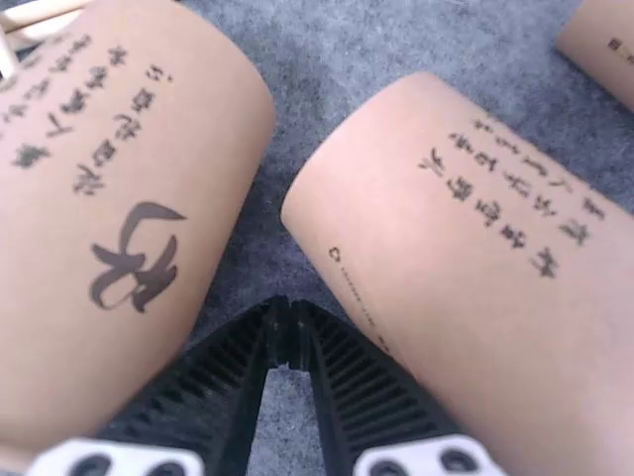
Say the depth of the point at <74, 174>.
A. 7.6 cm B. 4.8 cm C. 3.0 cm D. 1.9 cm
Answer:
A
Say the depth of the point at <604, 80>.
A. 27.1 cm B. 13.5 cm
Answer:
B
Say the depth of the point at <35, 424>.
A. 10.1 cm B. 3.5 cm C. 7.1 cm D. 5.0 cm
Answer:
C
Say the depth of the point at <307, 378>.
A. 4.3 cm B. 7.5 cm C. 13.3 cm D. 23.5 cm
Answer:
C
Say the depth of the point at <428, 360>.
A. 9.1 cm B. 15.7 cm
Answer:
A
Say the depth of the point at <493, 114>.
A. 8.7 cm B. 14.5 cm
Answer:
B
